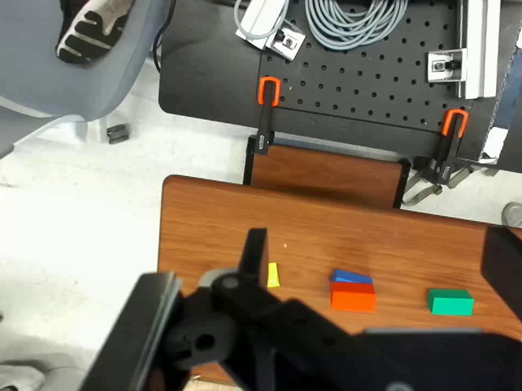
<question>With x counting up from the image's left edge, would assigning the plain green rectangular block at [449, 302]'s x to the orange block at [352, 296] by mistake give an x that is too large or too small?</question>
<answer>too large</answer>
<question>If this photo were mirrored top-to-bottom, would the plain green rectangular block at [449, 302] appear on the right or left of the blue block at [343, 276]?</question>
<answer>right</answer>
